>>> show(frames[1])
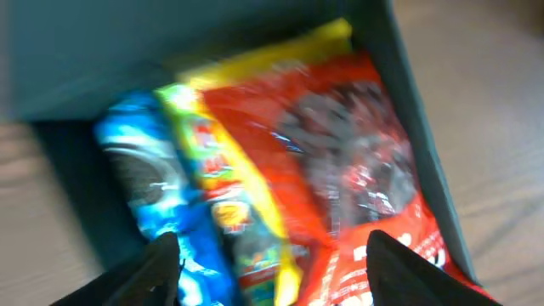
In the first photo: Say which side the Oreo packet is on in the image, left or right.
left

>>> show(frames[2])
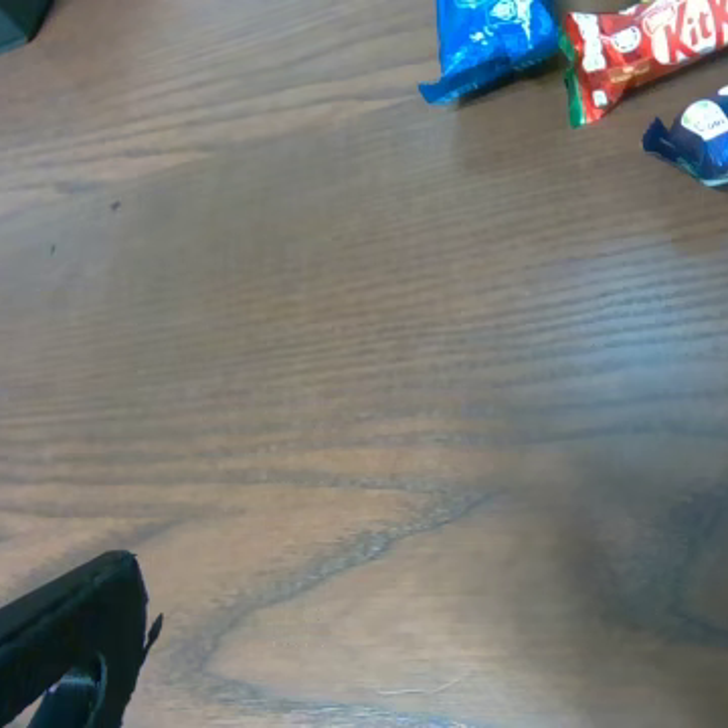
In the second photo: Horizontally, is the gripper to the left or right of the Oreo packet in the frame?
left

